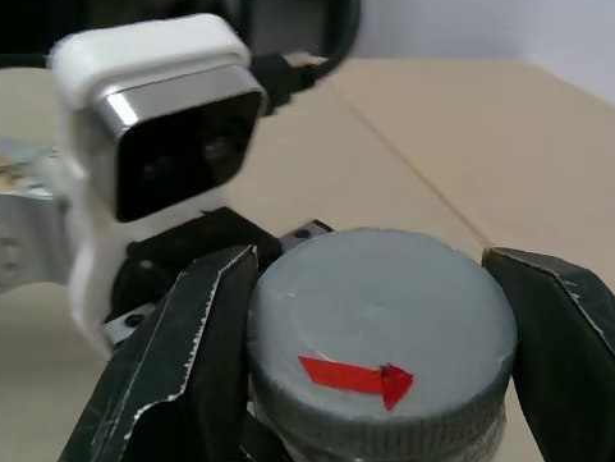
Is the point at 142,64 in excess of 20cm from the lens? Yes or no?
No.
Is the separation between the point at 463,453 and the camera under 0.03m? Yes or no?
No.
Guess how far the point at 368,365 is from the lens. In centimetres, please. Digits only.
8
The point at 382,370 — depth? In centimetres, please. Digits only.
7
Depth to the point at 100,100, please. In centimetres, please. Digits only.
11
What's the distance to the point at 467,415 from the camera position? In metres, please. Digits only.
0.07
